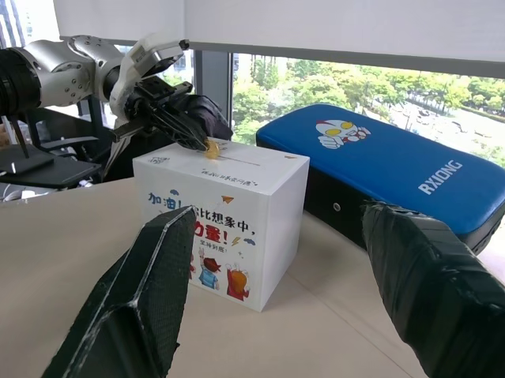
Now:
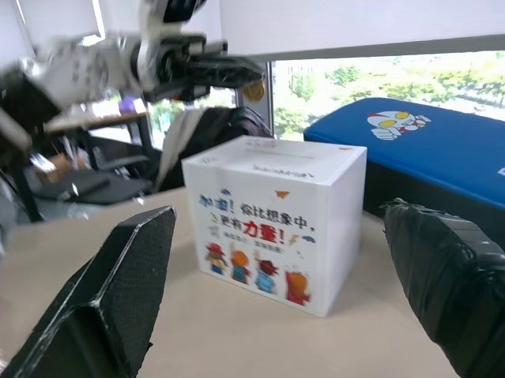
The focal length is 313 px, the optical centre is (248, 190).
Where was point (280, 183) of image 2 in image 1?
[226, 189]
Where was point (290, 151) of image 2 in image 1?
[239, 156]
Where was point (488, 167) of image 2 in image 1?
[411, 182]
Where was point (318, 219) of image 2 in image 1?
[259, 224]
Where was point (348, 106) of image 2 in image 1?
[300, 111]
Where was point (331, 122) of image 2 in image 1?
[283, 125]
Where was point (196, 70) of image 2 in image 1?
moved
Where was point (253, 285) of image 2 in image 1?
[197, 280]
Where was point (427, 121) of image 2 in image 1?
[367, 133]
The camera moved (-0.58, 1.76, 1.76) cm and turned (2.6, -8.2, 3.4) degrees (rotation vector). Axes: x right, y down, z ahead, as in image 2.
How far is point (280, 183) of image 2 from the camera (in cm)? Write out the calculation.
Same point in image 1: (226, 189)
Lens distortion: small
With the camera's turn undone = (226, 189) rotated by (-2.6, 8.2, -3.4) degrees = (271, 203)
Parallax in y = 203 - 183 = 20 px
Pixels from centre = 203 - 190 = 13 px
Depth = (focal length · move down - pixels from centre · move ahead) / parallax = (313 · 1.76 - 13 · 1.76) / 20 = (550.88 - 22.88) / 20 = 528 / 20 = 26.4 cm
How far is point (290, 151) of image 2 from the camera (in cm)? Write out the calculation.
Same point in image 1: (239, 156)
Lens distortion: small
With the camera's turn undone = (239, 156) rotated by (-2.6, 8.2, -3.4) degrees = (282, 169)
Parallax in y = 169 - 151 = 18 px
Pixels from centre = 169 - 190 = -21 px
Depth = (focal length · move down - pixels from centre · move ahead) / parallax = (313 · 1.76 - (-21) · 1.76) / 18 = (550.88 - (-36.96)) / 18 = 587.84 / 18 = 32.7 cm
